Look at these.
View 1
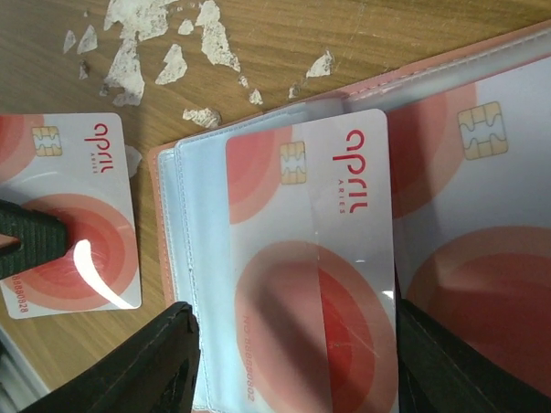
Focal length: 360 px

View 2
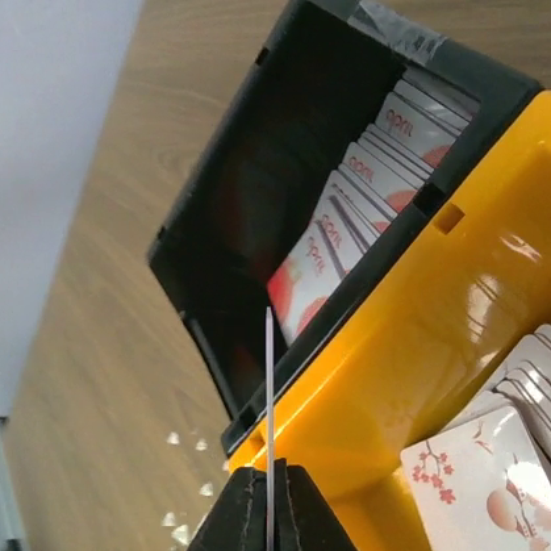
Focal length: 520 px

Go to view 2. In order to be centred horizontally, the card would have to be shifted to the left.
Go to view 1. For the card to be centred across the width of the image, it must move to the right.
